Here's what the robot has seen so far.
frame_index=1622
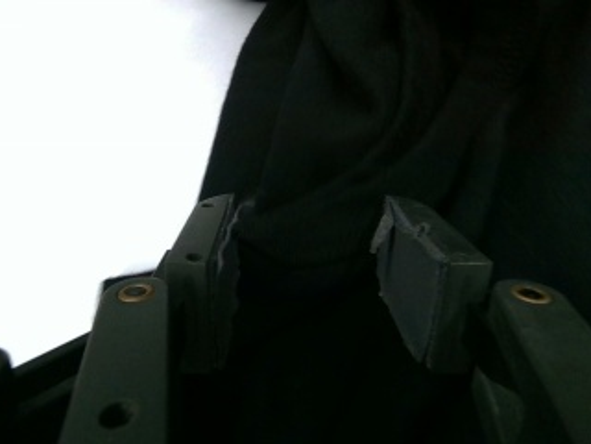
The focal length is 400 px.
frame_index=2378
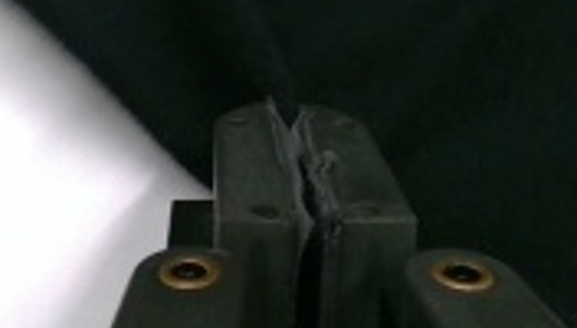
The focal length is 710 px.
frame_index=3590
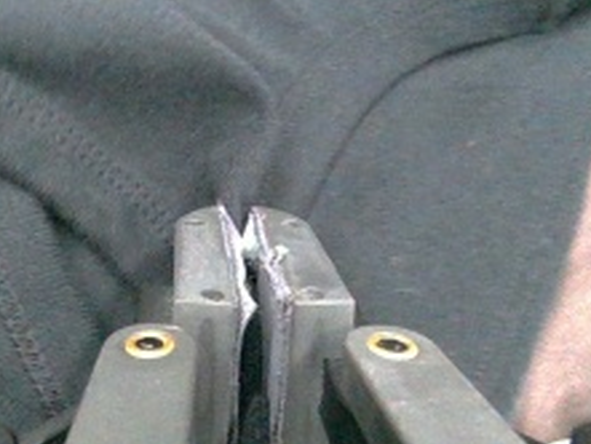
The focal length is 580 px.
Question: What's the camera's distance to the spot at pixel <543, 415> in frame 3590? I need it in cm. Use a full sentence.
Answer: Looking through the camera, the spot at pixel <543, 415> in frame 3590 is about 24.1 cm away.

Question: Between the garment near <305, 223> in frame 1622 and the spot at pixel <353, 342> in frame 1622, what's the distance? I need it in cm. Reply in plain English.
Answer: Straight-line distance, the garment near <305, 223> in frame 1622 to the spot at pixel <353, 342> in frame 1622: 3.7 cm.

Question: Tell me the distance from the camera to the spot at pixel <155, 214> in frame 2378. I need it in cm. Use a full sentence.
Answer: The camera's distance to the spot at pixel <155, 214> in frame 2378 comes out to 11.8 cm.

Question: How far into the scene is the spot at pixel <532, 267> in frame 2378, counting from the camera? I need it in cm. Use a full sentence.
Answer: In camera coordinates, the spot at pixel <532, 267> in frame 2378 has a depth of 10.3 cm.

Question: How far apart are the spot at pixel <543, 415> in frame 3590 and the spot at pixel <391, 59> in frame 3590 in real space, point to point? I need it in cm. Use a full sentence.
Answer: In the real scene, the spot at pixel <543, 415> in frame 3590 and the spot at pixel <391, 59> in frame 3590 are separated by 15.5 cm, point to point.

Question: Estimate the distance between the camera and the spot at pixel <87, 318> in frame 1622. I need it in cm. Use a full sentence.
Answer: From where the picture was taken, the spot at pixel <87, 318> in frame 1622 is about 13.8 cm away.

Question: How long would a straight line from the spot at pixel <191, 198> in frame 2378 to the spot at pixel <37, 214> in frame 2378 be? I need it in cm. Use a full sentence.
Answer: Going straight from the spot at pixel <191, 198> in frame 2378 to the spot at pixel <37, 214> in frame 2378 covers 2.8 cm.

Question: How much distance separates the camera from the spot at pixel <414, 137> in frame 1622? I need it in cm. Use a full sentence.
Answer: From where the picture was taken, the spot at pixel <414, 137> in frame 1622 is about 13.3 cm away.

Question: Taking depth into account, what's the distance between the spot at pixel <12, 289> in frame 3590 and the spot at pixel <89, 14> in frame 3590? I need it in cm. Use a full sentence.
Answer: distance from the spot at pixel <12, 289> in frame 3590 to the spot at pixel <89, 14> in frame 3590 is roughly 6.0 cm

